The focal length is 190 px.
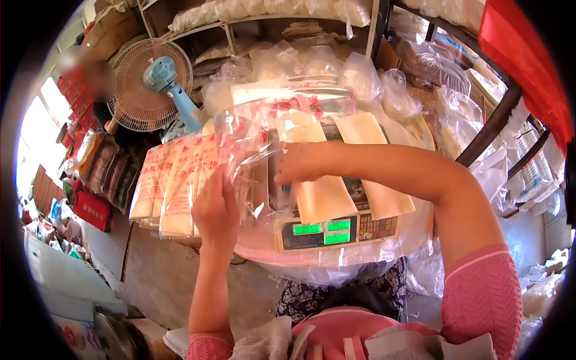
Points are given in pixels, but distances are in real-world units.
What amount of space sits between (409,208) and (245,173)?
0.397 meters

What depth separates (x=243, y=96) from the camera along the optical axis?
1.933ft

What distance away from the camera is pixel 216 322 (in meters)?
0.225

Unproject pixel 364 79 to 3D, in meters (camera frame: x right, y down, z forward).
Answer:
(0.251, -0.394, 0.592)

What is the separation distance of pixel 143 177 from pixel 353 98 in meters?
0.807

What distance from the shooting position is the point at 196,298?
0.231 metres

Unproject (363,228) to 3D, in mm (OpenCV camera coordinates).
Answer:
(156, 111, 421)

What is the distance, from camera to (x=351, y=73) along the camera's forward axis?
62.6 cm

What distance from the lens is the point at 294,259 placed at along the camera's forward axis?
0.453m

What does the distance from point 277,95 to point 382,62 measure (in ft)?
2.529

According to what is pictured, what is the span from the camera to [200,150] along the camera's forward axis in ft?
1.536

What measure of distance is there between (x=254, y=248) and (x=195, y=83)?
87.0cm

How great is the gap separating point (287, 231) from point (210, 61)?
3.734 ft

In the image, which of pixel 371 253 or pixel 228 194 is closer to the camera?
pixel 228 194

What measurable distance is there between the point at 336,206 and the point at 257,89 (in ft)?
1.711

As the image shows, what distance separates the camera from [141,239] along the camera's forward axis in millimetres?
966

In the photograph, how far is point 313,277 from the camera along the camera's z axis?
44.2 centimetres

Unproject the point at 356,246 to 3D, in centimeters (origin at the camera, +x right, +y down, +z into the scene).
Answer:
(15.2, 16.6, 44.9)

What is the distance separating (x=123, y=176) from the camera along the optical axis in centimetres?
101.1
